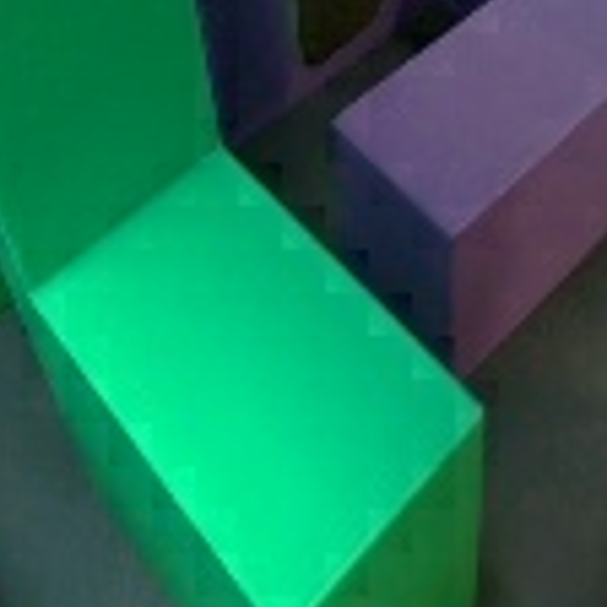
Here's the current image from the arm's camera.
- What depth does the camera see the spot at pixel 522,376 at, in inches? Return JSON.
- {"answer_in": 6.0}
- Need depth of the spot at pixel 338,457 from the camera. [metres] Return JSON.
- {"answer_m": 0.094}
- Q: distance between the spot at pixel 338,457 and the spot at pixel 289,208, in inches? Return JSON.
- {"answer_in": 3.6}
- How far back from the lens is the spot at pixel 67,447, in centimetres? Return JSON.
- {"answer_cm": 15.7}
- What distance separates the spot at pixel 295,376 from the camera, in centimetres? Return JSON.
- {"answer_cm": 10.1}
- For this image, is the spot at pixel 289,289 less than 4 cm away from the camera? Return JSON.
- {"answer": false}
